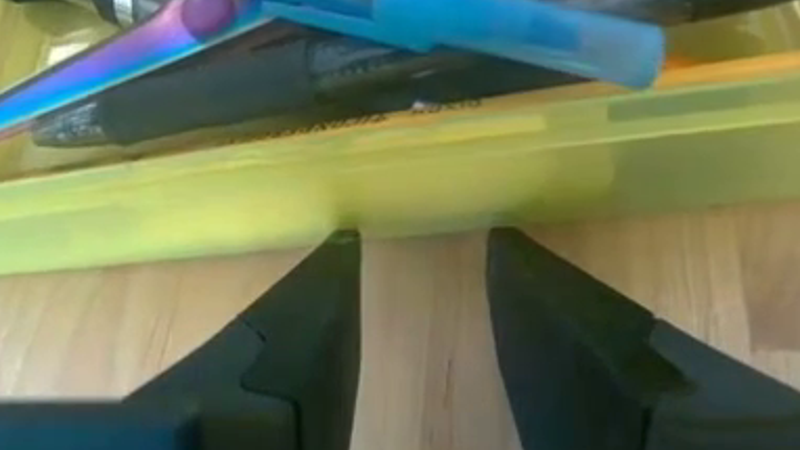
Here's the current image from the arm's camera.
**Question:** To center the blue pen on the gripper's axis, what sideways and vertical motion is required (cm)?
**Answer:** Left 0.6 centimeters, then up 4.2 centimeters.

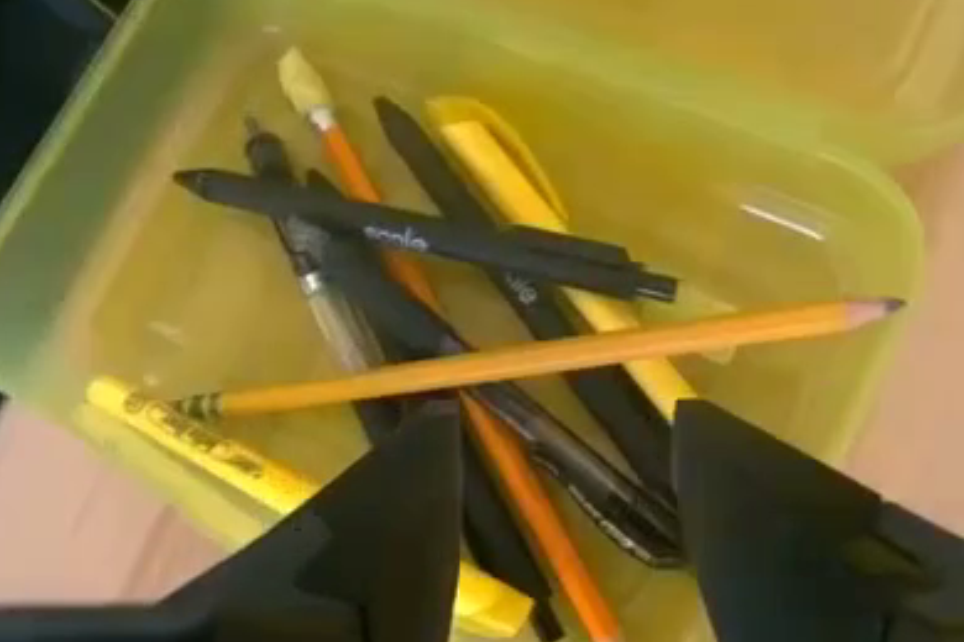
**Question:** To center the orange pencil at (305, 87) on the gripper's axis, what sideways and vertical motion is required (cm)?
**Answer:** Left 6.8 centimeters, then up 3.5 centimeters.

